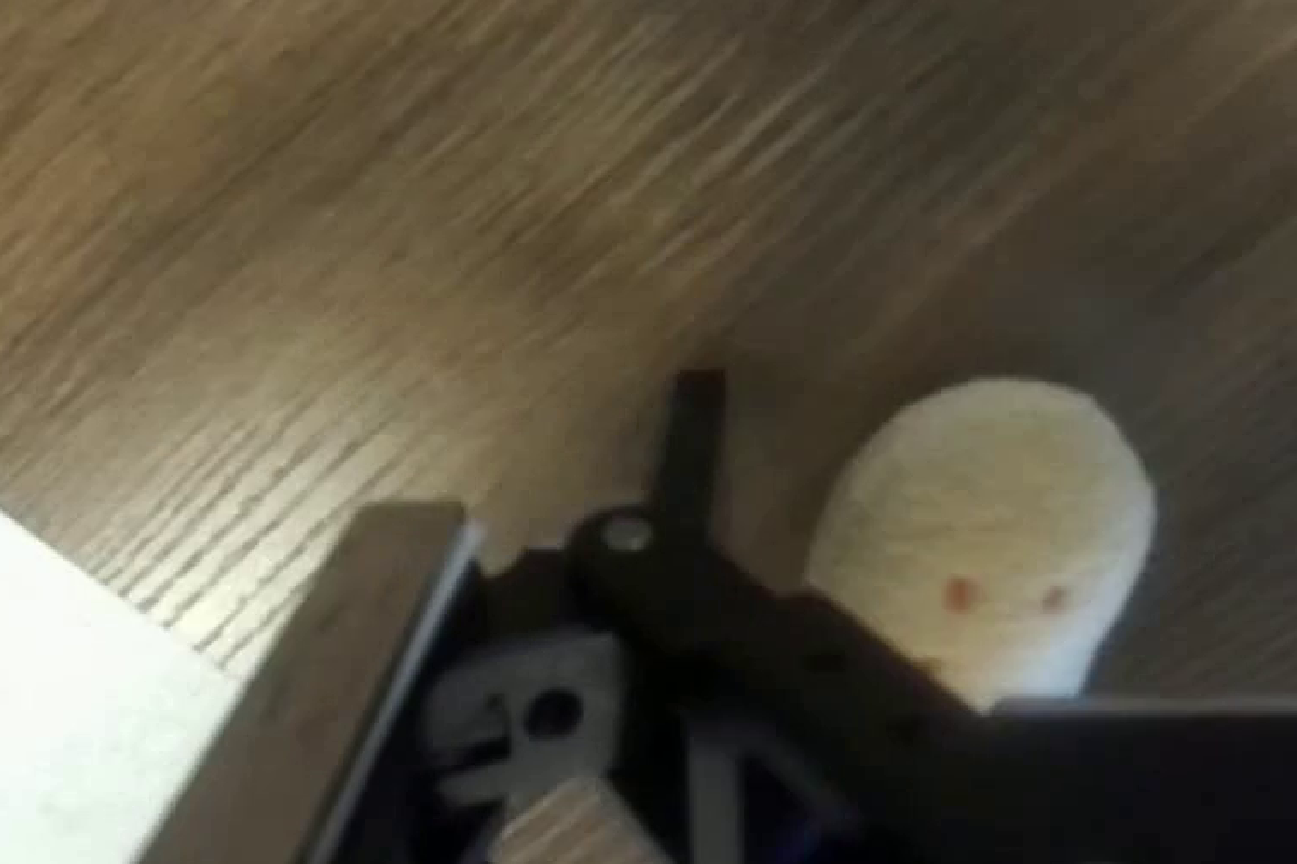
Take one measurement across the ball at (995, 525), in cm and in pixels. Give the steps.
True size ≈ 3.9 cm
Edges: (871, 439), (1121, 613)
Size in pixels = sqrt((1121 - 871)^2 + (613 - 439)^2) = 305 px
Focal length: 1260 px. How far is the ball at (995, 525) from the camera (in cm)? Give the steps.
Depth = focal length * true size / size in pixels = 1260 * 3.9 / 305 = 16.1 cm
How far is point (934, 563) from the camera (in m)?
0.154
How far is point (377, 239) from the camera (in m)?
0.156
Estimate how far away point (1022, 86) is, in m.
0.152
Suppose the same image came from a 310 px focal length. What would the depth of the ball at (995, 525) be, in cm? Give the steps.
Depth = focal length * true size / size in pixels = 310 * 3.9 / 305 = 4.0 cm
